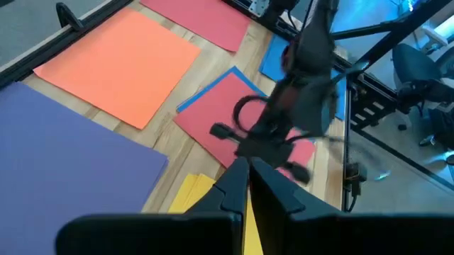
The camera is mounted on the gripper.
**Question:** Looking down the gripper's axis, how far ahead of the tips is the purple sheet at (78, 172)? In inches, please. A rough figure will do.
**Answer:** 9 inches

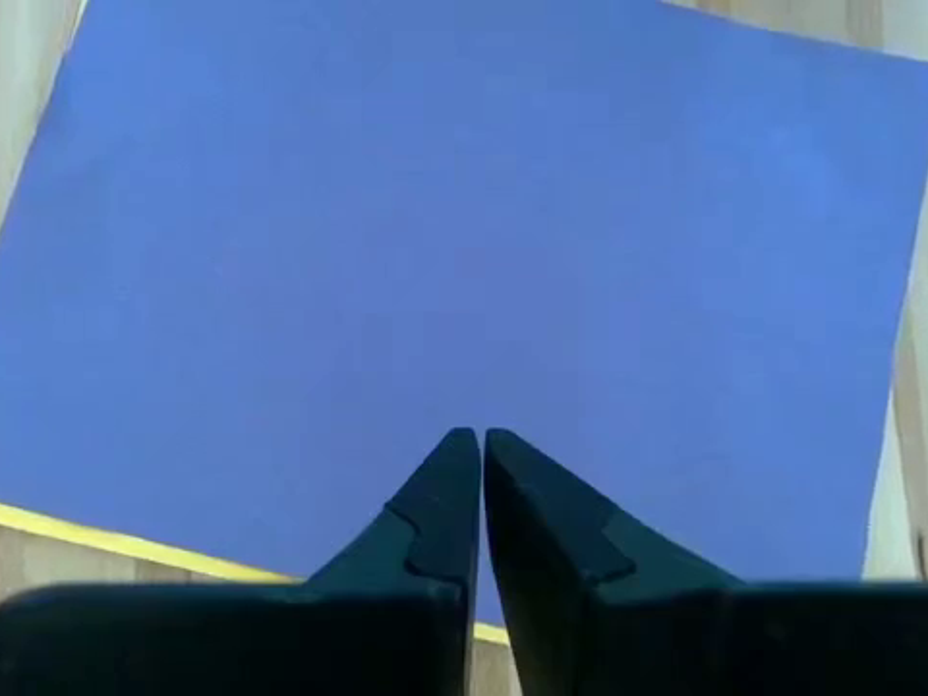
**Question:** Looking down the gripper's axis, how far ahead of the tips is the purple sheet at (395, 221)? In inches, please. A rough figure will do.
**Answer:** 5 inches

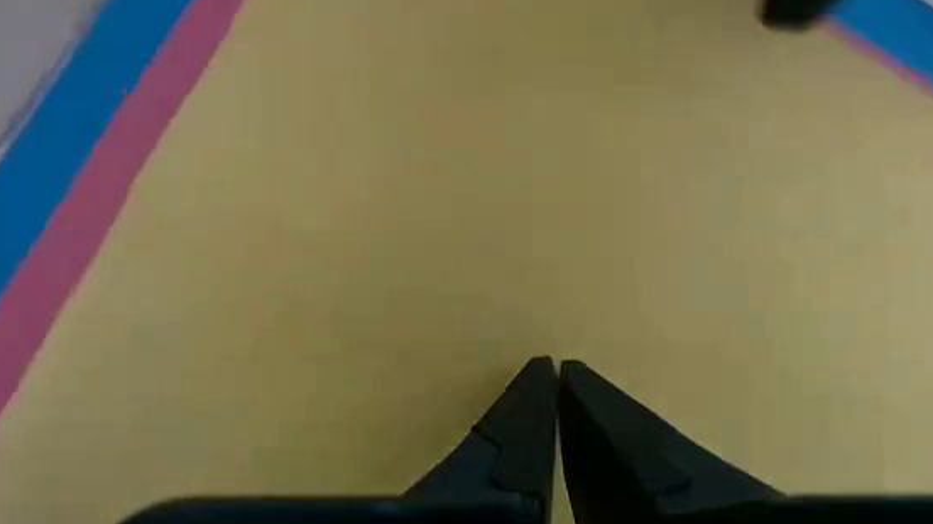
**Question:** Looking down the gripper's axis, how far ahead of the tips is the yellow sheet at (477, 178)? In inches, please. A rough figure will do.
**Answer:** 1 inch

